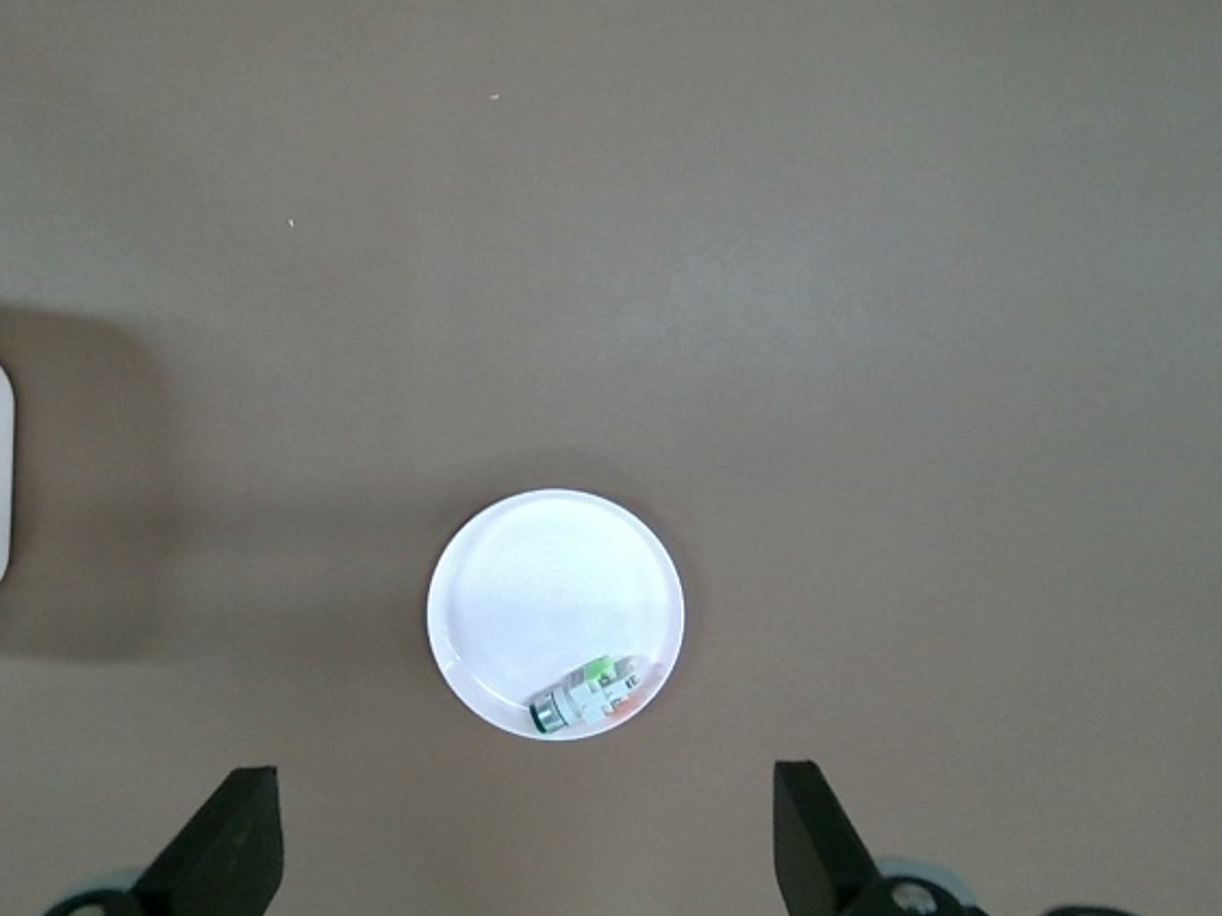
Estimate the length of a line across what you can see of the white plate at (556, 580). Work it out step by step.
Real span ≈ 18.3 cm
Edges: (428, 615), (682, 615)
Span in the image = 682 - 428 = 254 px
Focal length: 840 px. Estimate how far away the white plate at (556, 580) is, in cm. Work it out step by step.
Depth = focal length * real span / span in the image = 840 * 18.3 / 254 = 60.5 cm
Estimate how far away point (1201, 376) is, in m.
0.598
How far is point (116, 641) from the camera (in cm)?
62.2
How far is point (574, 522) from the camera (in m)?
0.608
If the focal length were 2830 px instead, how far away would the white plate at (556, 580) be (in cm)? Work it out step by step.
Depth = focal length * real span / span in the image = 2830 * 18.3 / 254 = 203.9 cm
